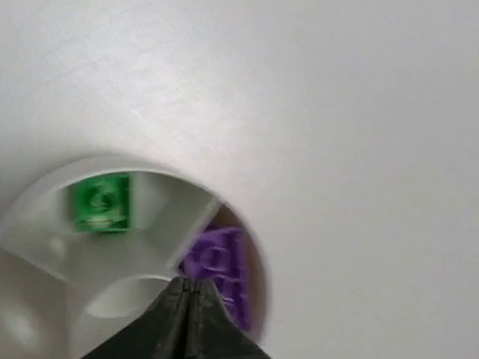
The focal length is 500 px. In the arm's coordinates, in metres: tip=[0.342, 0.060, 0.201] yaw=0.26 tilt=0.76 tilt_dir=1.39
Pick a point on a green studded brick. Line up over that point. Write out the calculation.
Green studded brick: at (100, 199)
Where the gripper would land: (112, 217)
Offset right in the image ≈ -0.007 m
Offset up in the image ≈ 0.010 m
Image right, in the arm's axes = (cos(yaw), sin(yaw)) = (cos(0.26), sin(0.26)) = (0.966, 0.257)
Image up, in the arm's axes = (-sin(yaw), cos(yaw)) = (-0.257, 0.966)
Move = offset right · image right + offset up · image up = -0.007 · (0.966, 0.257) + 0.010 · (-0.257, 0.966) = (-0.009, 0.008) m
New position = tip + move = (0.342, 0.060) + (-0.009, 0.008) = (0.333, 0.068) m
Distance to move = √((-0.009)² + 0.008²) = 0.012 m
Lined up already (within 0.02 m)? 0.012 < 0.02, so yes
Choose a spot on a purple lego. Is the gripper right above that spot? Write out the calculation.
Purple lego: at (214, 256)
Where the gripper would land: (112, 217)
Offset right in the image ≈ 0.048 m
Offset up in the image ≈ -0.020 m
Image right, in the arm's axes = (cos(yaw), sin(yaw)) = (cos(0.26), sin(0.26)) = (0.966, 0.257)
Image up, in the arm's axes = (-sin(yaw), cos(yaw)) = (-0.257, 0.966)
Move = offset right · image right + offset up · image up = 0.048 · (0.966, 0.257) + (-0.020) · (-0.257, 0.966) = (0.052, -0.007) m
New position = tip + move = (0.342, 0.060) + (0.052, -0.007) = (0.394, 0.053) m
Distance to move = √(0.052² + (-0.007)²) = 0.052 m
Lined up (within 0.02 m)? 0.052 ≥ 0.02, so no
